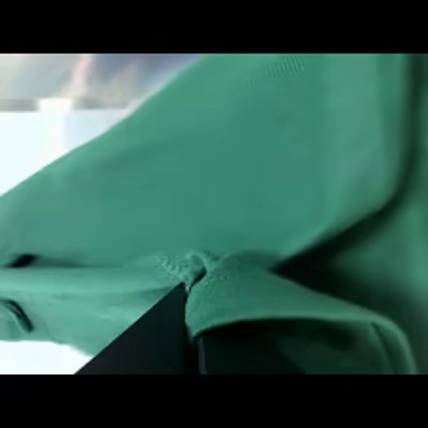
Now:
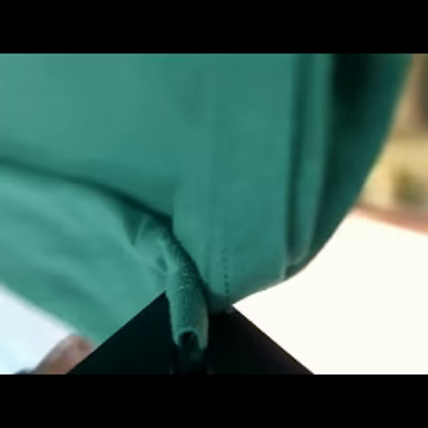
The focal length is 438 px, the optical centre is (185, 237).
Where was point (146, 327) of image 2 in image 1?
on the gripper
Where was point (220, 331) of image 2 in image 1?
on the gripper
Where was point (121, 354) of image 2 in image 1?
on the gripper
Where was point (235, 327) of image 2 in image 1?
on the gripper
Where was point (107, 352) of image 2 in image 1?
on the gripper
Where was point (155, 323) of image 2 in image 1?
on the gripper
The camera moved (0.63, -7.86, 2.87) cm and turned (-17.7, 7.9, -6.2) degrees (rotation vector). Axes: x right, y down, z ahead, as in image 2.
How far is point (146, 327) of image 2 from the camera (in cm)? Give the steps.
In image 1: it moves with the camera, so can't triangulate
Estimated depth: about 14.6 cm
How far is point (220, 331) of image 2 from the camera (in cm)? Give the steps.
In image 1: it moves with the camera, so can't triangulate
Estimated depth: about 14.6 cm
